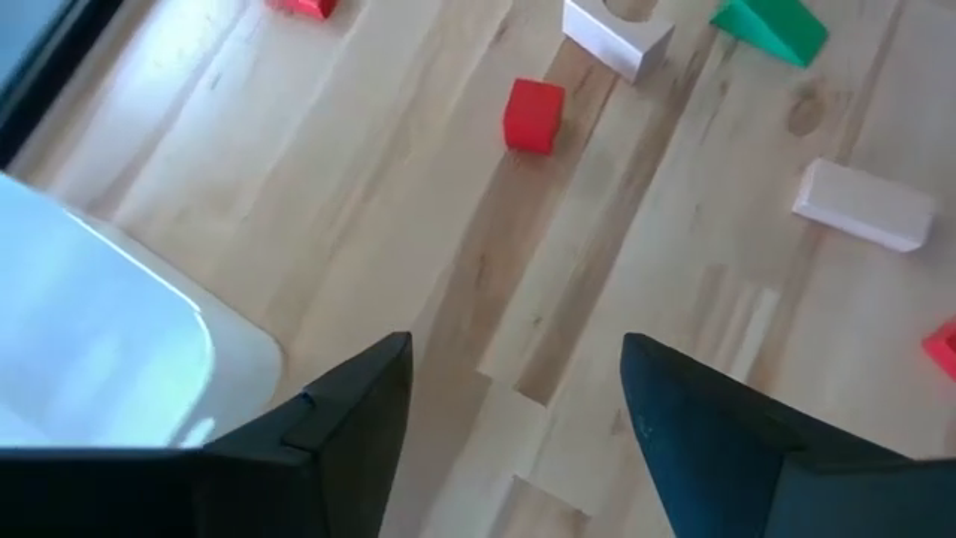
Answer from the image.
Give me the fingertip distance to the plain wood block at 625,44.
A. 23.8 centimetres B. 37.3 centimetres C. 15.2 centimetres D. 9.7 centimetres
A

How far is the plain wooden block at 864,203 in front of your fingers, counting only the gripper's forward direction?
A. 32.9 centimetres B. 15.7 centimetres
B

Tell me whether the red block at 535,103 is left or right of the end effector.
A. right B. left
A

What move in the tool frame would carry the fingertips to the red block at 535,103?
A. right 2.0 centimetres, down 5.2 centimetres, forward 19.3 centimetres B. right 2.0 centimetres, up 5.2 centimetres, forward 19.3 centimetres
B

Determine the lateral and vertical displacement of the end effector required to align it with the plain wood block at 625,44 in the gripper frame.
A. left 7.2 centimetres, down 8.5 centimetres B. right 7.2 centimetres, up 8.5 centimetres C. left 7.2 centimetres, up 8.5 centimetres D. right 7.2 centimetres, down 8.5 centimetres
B

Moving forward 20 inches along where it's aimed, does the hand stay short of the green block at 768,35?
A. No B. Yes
A

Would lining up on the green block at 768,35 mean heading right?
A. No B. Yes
B

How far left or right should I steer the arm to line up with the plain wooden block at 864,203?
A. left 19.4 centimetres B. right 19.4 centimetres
B

